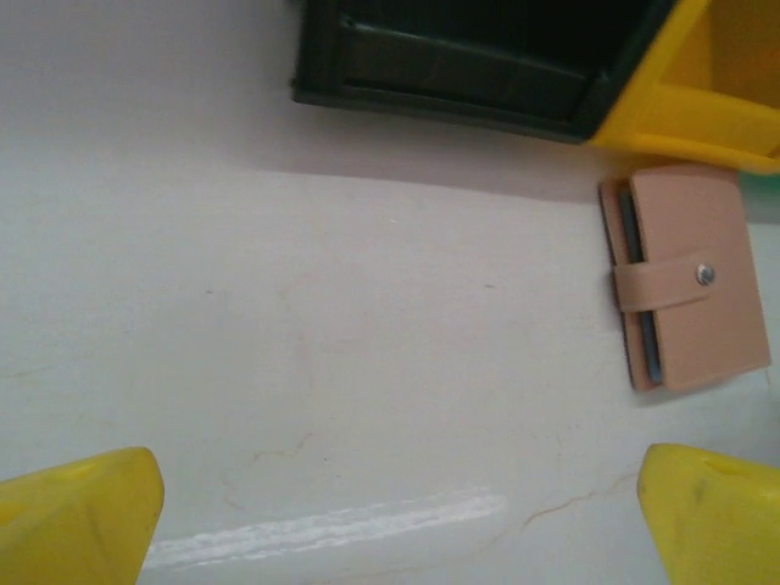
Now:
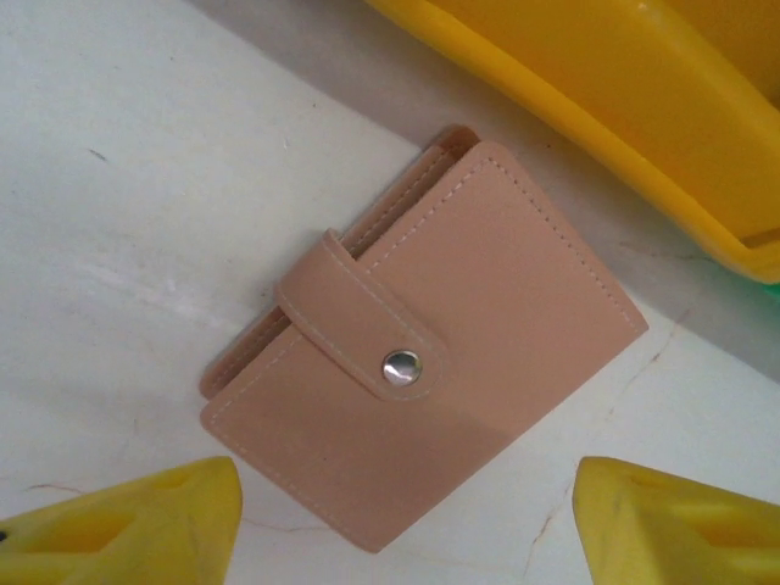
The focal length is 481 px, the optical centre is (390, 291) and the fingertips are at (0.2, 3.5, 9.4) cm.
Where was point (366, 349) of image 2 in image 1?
[687, 284]
